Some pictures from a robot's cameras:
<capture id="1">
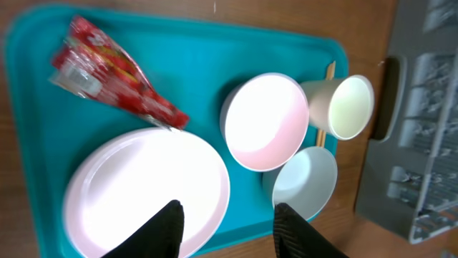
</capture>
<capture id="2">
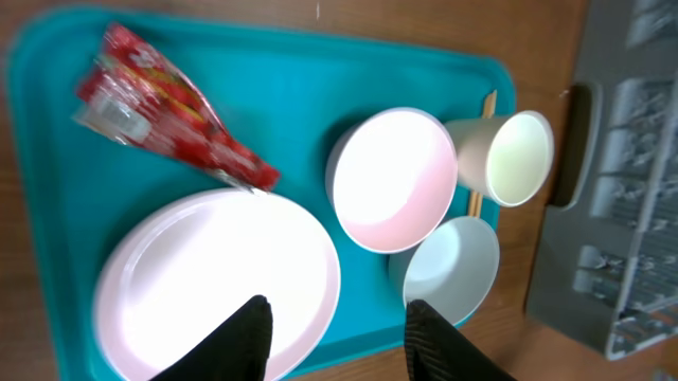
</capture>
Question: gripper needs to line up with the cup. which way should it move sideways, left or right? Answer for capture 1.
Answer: right

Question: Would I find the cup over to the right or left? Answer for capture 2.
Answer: right

